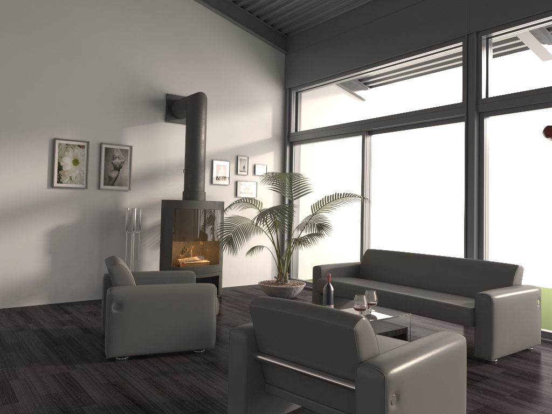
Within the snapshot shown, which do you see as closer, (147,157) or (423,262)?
(423,262)

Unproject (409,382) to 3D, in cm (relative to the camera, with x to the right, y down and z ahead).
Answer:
(56, 81, 200)

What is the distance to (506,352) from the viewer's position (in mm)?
3782

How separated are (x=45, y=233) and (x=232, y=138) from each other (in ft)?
9.29

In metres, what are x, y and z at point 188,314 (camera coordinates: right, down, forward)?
(-0.68, 0.99, 3.74)

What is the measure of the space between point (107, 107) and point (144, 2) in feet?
4.95

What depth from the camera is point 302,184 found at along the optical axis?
20.7 ft

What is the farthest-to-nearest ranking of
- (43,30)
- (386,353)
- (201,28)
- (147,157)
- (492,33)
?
(201,28)
(147,157)
(43,30)
(492,33)
(386,353)

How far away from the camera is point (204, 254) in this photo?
611cm

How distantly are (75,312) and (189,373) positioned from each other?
238 centimetres

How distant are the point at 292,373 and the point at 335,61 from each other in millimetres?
5210

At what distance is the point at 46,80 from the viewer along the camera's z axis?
5552mm

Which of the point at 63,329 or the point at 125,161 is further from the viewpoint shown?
the point at 125,161

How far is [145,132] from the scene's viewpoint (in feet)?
20.5

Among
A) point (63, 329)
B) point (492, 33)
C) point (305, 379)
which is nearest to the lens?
point (305, 379)

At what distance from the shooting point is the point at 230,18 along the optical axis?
6.98m

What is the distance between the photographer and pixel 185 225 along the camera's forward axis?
580 cm

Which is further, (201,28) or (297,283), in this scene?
(201,28)

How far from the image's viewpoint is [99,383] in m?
3.11

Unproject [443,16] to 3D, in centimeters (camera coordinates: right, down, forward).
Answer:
(188, -192, 536)

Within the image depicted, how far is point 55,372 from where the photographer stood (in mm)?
3299

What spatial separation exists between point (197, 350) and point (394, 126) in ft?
12.1

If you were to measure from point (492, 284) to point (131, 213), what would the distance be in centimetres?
426
